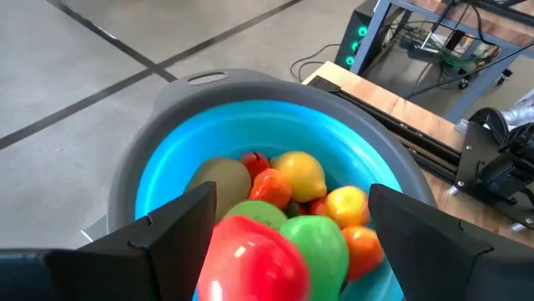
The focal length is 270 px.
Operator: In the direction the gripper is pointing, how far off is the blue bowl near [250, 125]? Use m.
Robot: Estimated 0.136 m.
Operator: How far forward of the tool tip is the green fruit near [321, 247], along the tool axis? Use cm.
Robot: Something like 3.1 cm.
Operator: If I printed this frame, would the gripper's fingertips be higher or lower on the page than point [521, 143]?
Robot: In the frame, the gripper's fingertips appear lower than point [521, 143].
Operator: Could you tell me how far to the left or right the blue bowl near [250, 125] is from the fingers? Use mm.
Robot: 26 mm left, more or less.
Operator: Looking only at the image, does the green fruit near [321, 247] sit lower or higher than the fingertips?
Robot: The green fruit near [321, 247] is lower in the image.
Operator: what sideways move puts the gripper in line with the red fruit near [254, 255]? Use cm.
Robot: Around 1.7 cm left.
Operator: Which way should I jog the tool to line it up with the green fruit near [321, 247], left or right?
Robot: From what I can see, right.
